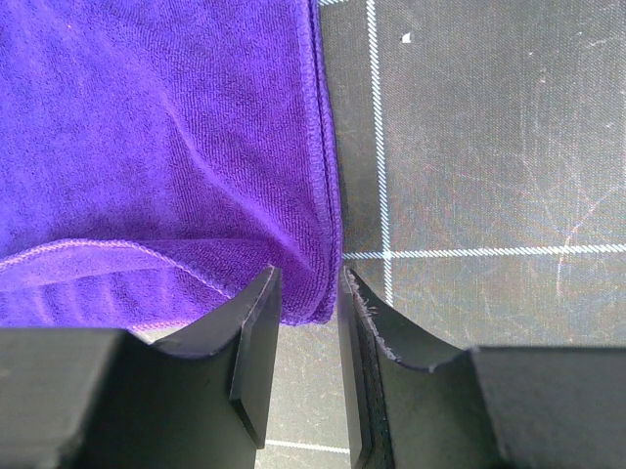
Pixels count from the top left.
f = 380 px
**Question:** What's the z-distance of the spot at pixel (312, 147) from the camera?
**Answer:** 6.5 in.

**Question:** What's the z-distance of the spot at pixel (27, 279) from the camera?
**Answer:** 9.0 in.

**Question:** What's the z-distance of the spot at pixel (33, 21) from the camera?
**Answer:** 7.4 in.

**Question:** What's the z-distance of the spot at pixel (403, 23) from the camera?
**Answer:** 5.9 in.

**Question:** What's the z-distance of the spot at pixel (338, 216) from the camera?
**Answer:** 6.7 in.

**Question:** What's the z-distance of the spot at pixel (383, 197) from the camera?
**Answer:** 6.6 in.

